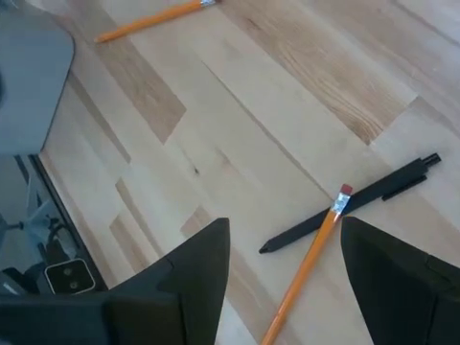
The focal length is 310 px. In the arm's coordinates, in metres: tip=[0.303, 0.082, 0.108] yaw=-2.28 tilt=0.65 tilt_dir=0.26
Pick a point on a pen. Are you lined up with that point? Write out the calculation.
Pen: pixel (351, 203)
Spot straight below the gripper: (363, 201)
Error right in the image ≈ -0.009 m
Error up in the image ≈ -0.002 m
Image right, in the arm's axes = (cos(yaw), sin(yaw)) = (cos(-2.28), sin(-2.28)) = (-0.651, -0.759)
Image up, in the arm's axes = (-sin(yaw), cos(yaw)) = (0.759, -0.651)
Move = error right * image right + error up * image up = -0.009 * (-0.651, -0.759) + (-0.002) * (0.759, -0.651) = (0.004, 0.008) m
Target = tip + move = (0.303, 0.082) + (0.004, 0.008) = (0.307, 0.090) m
Distance to move = sqrt(0.004^2 + 0.008^2) = 0.009 m
Lined up (within 0.02 m)? 0.009 < 0.02, so yes
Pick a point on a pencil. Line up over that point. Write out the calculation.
Pencil: pixel (306, 266)
Spot straight below the gripper: (363, 201)
Error right in the image ≈ -0.041 m
Error up in the image ≈ -0.049 m
Image right, in the arm's axes = (cos(yaw), sin(yaw)) = (cos(-2.28), sin(-2.28)) = (-0.651, -0.759)
Image up, in the arm's axes = (-sin(yaw), cos(yaw)) = (0.759, -0.651)
Move = error right * image right + error up * image up = -0.041 * (-0.651, -0.759) + (-0.049) * (0.759, -0.651) = (-0.010, 0.063) m
Target = tip + move = (0.303, 0.082) + (-0.010, 0.063) = (0.293, 0.145) m
Distance to move = sqrt((-0.010)^2 + 0.063^2) = 0.064 m
Lined up before moving (within 0.02 m)? 0.064 >= 0.02, so no
